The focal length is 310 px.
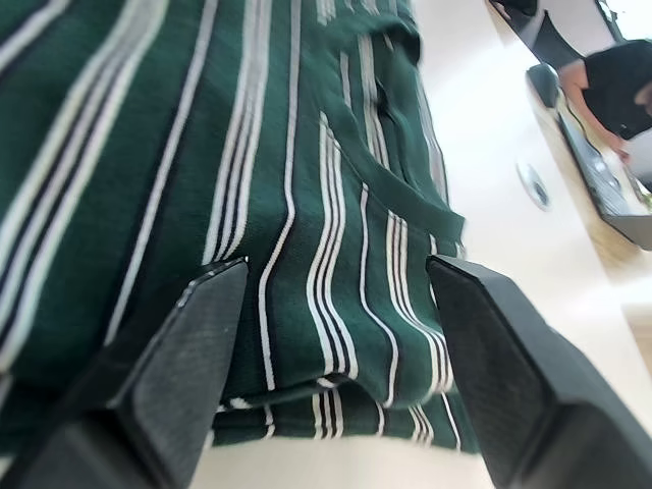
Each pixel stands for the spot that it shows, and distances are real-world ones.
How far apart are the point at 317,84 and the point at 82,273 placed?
0.434ft

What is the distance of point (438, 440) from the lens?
0.132 meters

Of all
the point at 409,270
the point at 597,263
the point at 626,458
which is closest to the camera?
the point at 626,458

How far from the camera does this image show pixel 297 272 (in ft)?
0.362

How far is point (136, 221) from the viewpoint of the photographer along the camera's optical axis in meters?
0.085

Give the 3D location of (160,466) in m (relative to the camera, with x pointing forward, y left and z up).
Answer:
(0.059, 0.033, -0.040)

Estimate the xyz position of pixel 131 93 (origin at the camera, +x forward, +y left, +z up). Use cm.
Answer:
(9.5, 6.1, 5.0)

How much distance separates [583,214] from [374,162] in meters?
0.399

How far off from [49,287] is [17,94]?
0.051 m

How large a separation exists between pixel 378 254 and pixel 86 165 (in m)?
0.109

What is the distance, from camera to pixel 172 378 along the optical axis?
6.1 centimetres

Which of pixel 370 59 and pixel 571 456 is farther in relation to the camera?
pixel 370 59

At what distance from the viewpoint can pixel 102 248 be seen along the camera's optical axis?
8.0cm

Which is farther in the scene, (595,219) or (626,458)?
(595,219)

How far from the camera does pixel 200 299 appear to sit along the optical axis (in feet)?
0.231

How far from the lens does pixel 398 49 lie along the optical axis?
0.727 feet

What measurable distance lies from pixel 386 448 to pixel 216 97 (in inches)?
5.73

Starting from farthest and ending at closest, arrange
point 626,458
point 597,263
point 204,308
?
point 597,263 > point 204,308 > point 626,458

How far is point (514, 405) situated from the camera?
0.197 ft

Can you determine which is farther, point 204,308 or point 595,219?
point 595,219

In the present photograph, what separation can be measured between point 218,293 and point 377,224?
0.299ft

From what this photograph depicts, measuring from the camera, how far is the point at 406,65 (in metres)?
0.220

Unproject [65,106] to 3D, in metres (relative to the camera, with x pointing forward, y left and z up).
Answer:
(0.084, 0.072, 0.041)
